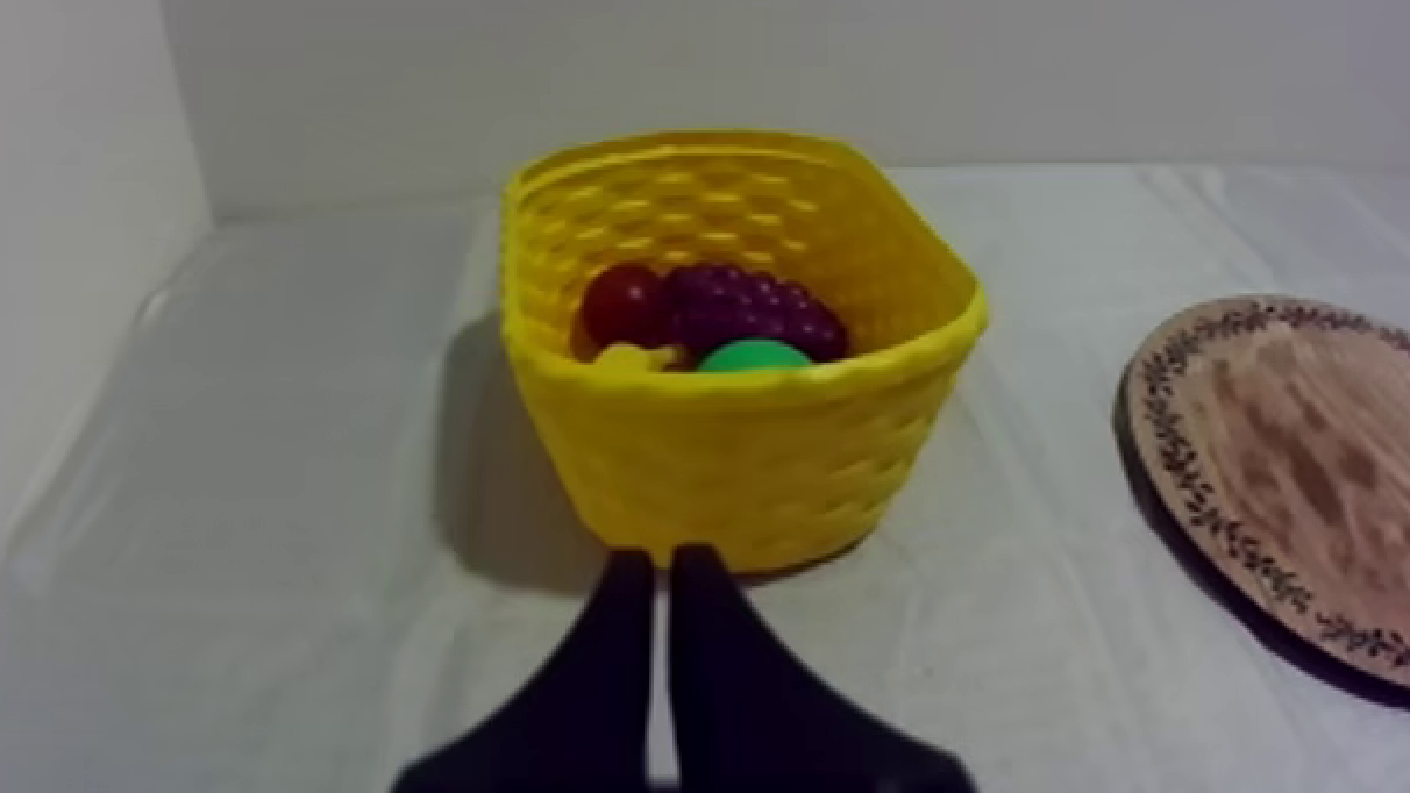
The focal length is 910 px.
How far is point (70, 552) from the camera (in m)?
0.40
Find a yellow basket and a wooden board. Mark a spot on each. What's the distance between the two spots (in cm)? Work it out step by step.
Yellow basket: at (743, 477), depth ≈ 31.8 cm
Wooden board: at (1301, 477), depth ≈ 35.8 cm
Gap in the image plane ≈ 29.5 cm
Depth gap = 35.8 - 31.8 = 4.0 cm
Straight-line distance = √(gap in the image plane² + depth gap²) = √(29.5² + 4.0²) = 29.8 cm
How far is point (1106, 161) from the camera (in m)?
0.68
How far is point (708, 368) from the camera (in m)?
0.39
